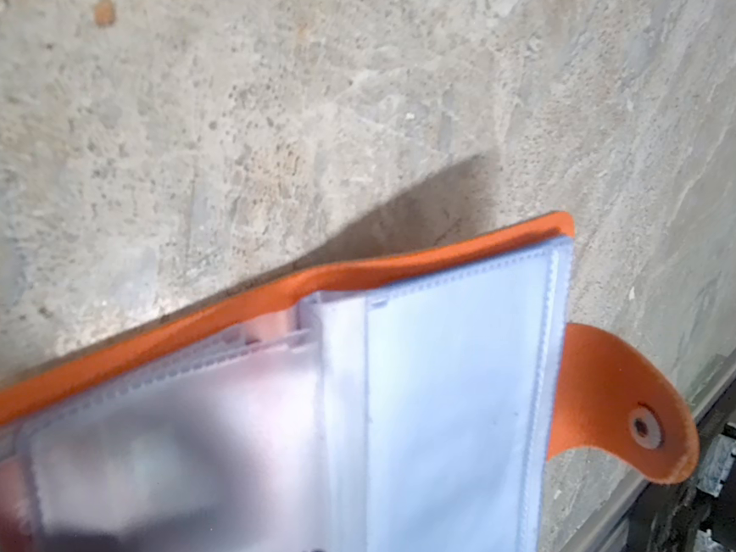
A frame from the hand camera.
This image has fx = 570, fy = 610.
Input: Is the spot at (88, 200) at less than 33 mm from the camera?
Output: No.
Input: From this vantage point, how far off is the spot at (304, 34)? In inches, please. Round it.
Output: The depth is 4 in.
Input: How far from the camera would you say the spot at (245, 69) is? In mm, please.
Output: 95 mm or so.
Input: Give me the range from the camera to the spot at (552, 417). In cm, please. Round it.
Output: It's 16 cm away.
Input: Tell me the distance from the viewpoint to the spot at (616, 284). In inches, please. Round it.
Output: The depth is 10 in.
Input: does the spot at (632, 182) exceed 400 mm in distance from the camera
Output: No.
